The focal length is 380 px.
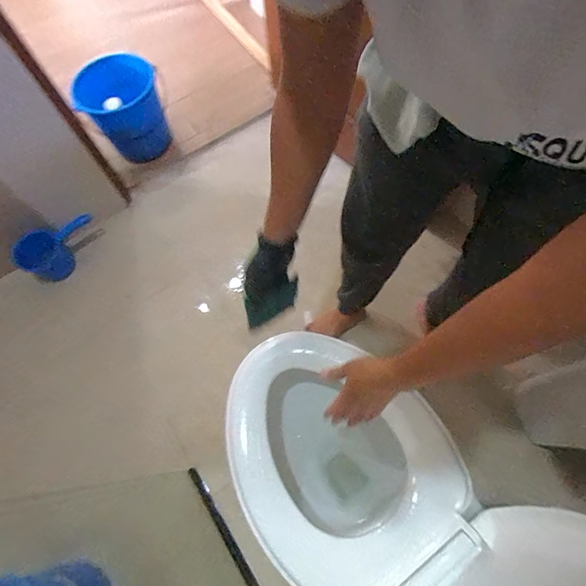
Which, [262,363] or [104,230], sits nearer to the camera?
[262,363]

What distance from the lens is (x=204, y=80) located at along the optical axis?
1475mm

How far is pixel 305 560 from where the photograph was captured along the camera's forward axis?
58.2cm

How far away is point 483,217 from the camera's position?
594 mm

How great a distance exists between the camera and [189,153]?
1408mm

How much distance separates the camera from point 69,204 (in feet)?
3.682

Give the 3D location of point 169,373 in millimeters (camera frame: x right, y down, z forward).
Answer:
(-388, 251, 1194)

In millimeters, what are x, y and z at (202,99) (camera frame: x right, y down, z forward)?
(-345, -739, 1452)

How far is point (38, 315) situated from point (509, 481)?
4.512 ft

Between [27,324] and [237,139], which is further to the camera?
[237,139]

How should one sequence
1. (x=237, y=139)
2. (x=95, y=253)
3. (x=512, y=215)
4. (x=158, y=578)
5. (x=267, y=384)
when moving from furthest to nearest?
(x=237, y=139) > (x=95, y=253) > (x=158, y=578) > (x=267, y=384) > (x=512, y=215)

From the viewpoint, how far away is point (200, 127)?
1433 mm

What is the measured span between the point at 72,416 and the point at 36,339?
0.249m

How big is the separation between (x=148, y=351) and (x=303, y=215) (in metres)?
0.852

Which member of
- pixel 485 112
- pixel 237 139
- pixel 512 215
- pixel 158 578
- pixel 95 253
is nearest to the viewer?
pixel 485 112

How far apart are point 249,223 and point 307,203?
87.6 centimetres

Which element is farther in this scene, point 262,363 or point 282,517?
point 262,363

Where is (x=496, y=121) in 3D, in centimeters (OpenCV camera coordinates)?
(13.8, -11.7, 25.9)

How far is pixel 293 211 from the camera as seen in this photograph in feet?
1.746

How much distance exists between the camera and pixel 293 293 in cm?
67.3

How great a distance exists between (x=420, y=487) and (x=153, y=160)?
1.285 m

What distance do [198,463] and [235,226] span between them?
30.93 inches

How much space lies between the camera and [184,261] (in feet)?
4.371
